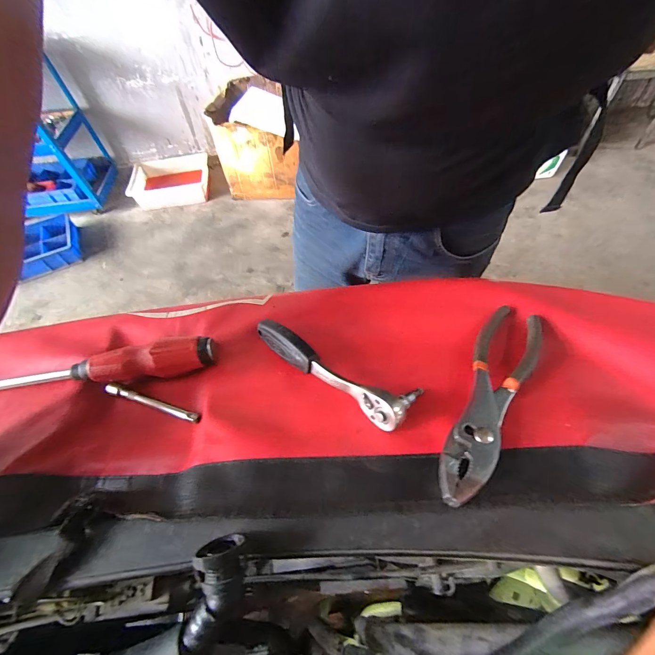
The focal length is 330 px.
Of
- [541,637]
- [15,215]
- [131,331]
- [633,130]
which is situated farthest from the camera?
[633,130]

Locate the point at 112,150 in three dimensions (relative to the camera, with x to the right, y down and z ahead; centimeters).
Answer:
(-135.6, -112.1, 210.4)

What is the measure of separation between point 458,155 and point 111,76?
233.8 cm

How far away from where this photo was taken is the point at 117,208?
2019 millimetres

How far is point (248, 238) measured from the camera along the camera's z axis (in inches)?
69.68

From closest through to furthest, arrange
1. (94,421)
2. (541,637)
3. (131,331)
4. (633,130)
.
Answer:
(541,637), (94,421), (131,331), (633,130)

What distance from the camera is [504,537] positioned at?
19.6cm

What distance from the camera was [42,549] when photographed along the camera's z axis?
206 mm

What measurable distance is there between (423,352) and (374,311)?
0.07 metres

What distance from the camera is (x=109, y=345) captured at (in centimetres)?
33.0

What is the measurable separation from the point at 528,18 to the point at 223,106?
6.573 feet

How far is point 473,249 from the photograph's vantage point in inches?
18.65

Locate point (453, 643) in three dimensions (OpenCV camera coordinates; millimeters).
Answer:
(91, 228, 241)

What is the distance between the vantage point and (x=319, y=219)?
1.742 ft

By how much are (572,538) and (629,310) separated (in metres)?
0.25

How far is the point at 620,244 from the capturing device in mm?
1629

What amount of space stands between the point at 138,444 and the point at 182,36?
7.210 feet

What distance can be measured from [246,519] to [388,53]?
0.28m

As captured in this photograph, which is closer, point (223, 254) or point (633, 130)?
point (223, 254)

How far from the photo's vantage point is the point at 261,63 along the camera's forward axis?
26.5cm

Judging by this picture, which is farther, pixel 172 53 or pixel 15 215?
pixel 172 53

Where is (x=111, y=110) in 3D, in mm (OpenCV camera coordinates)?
(-1275, -1278, 1966)
